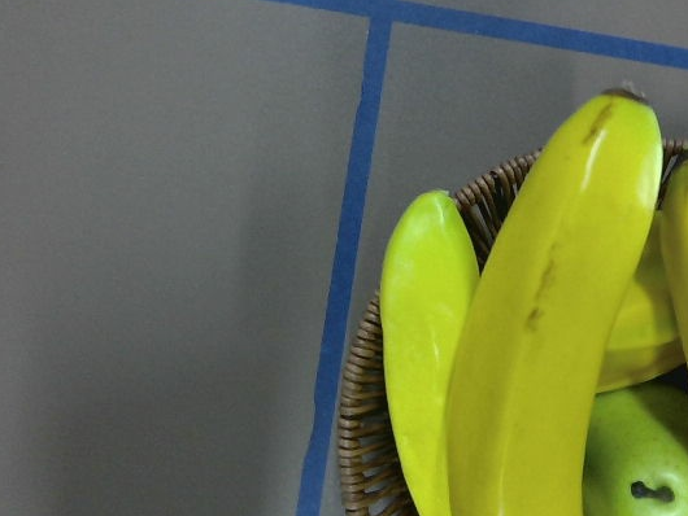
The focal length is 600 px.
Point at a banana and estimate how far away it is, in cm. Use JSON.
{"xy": [569, 243], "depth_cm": 16.8}
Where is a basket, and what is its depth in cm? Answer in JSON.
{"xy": [382, 515], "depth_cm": 23.1}
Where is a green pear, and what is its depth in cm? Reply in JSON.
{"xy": [647, 482], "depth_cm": 18.4}
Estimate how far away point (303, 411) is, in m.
0.268
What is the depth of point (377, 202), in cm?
27.3
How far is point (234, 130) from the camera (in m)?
0.269
